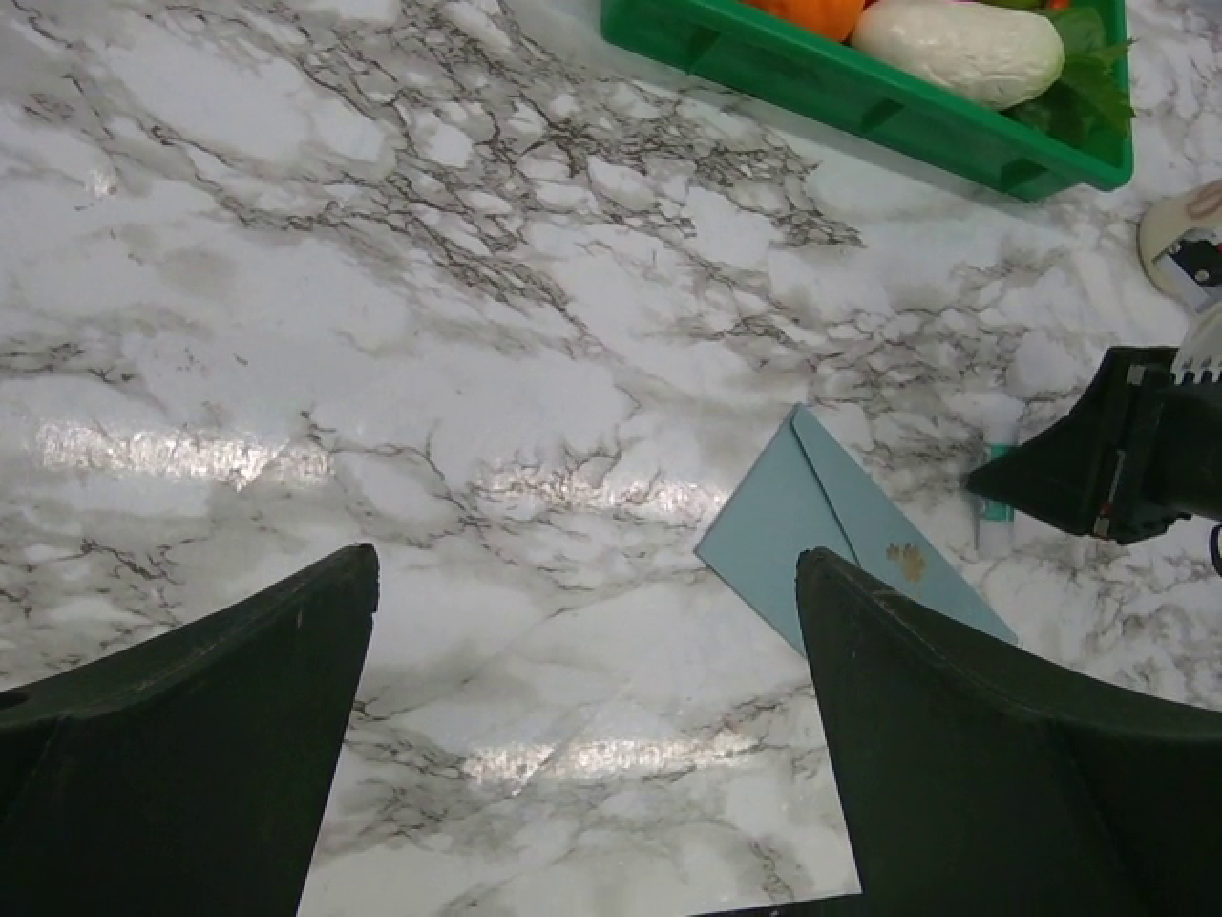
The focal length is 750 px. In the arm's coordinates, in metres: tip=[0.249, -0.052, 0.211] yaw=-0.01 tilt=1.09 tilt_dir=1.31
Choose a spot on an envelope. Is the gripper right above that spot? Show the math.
Envelope: pixel (808, 497)
Where the gripper would land: (410, 575)
Gap right in the picture ≈ 0.218 m
Gap up in the picture ≈ 0.043 m
Picture right, in the arm's axes = (cos(yaw), sin(yaw)) = (cos(-0.01), sin(-0.01)) = (1.000, -0.010)
Picture up, in the arm's axes = (-sin(yaw), cos(yaw)) = (0.010, 1.000)
Move = gap right * picture right + gap up * picture up = 0.218 * (1.000, -0.010) + 0.043 * (0.010, 1.000) = (0.218, 0.041) m
New position = tip + move = (0.249, -0.052) + (0.218, 0.041) = (0.467, -0.011) m
Length of the move = sqrt(0.218^2 + 0.041^2) = 0.222 m
Lined up (within 0.02 m)? 0.222 >= 0.02, so no
